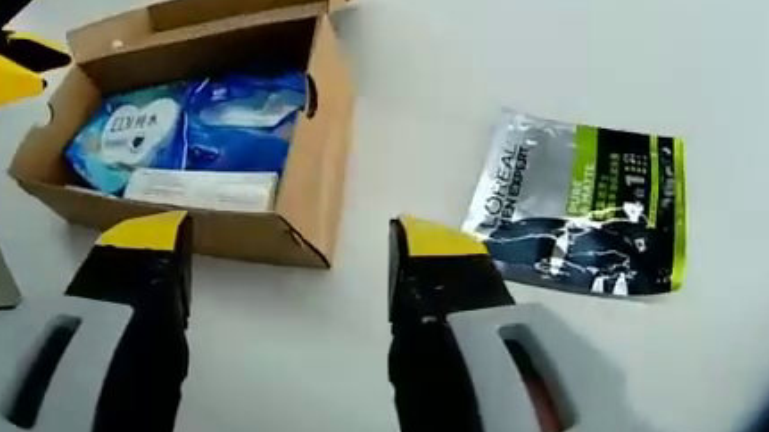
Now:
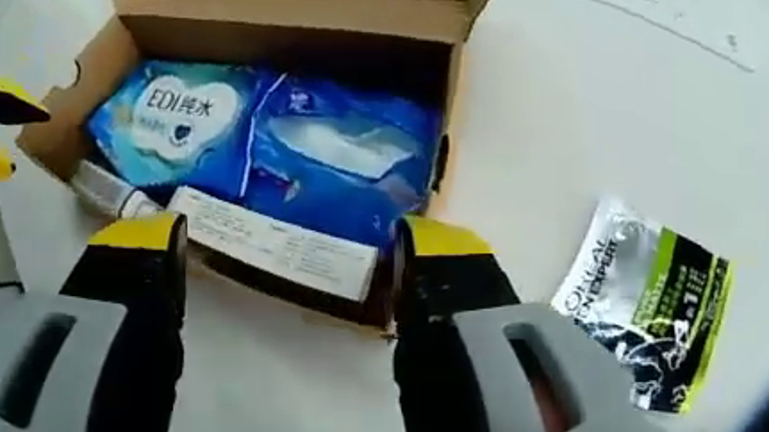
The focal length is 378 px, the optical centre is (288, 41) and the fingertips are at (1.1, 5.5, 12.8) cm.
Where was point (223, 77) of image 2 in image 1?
[164, 94]
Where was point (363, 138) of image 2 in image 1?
[267, 106]
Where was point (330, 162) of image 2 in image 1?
[240, 124]
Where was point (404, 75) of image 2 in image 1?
[290, 53]
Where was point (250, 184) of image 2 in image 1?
[188, 161]
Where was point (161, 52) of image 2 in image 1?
[116, 88]
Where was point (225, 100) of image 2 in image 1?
[167, 110]
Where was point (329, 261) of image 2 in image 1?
[242, 190]
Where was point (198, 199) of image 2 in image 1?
[148, 174]
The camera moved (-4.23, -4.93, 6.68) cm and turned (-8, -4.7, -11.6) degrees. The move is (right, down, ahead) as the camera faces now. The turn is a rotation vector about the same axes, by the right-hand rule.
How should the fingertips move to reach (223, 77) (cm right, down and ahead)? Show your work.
Match in image 1: (164, 94)
Lens distortion: small
With the camera's turn undone = (164, 94) rotated by (8, 4.7, 11.6) degrees = (195, 18)
Shift in y = 18 − 77 = -59 px
Pixels from centre = 18 − 41 = -23 px
Depth = (focal length × move down − pixels from centre × move ahead) ÷ shift = (378 × (-4.93) − (-23) × 6.68) ÷ (-59) = (-1863.54 − (-153.64)) ÷ (-59) = -1709.9 ÷ (-59) = 29.0 cm
Right of the camera = (x − centre x) × depth ÷ focal length = (223 − 288) × 29.0 ÷ 378 = -5.0 cm
Down from the camera = (y − centre y) × depth ÷ focal length = (77 − 41) × 29.0 ÷ 378 = 2.8 cm
From the fingertips = (right, down, depth) − fingertips = (-5.0, 2.8, 29.0) − (1.1, 5.5, 12.8) = (-6.1, -2.7, 16.2) cm
Between the fingers? no
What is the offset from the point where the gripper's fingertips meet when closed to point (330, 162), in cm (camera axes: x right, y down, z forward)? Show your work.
Match in image 1: (240, 124)
Lens distortion: small
With the camera's turn undone = (240, 124) rotated by (8, 4.7, 11.6) degrees = (262, 62)
Shift in y = 62 − 162 = -100 px
Pixels from centre = 62 − 41 = 21 px
Depth = (focal length × move down − pixels from centre × move ahead) ÷ shift = (378 × (-4.93) − 21 × 6.68) ÷ (-100) = (-1863.54 − 140.28) ÷ (-100) = -2003.82 ÷ (-100) = 20.0 cm
Right of the camera ≈ 2.3 cm
Down from the camera ≈ 6.7 cm
From the fingertips = (right, down, depth) − fingertips = (2.3, 6.7, 20.0) − (1.1, 5.5, 12.8) = (1.2, 1.2, 7.2) cm
Between the fingers? no
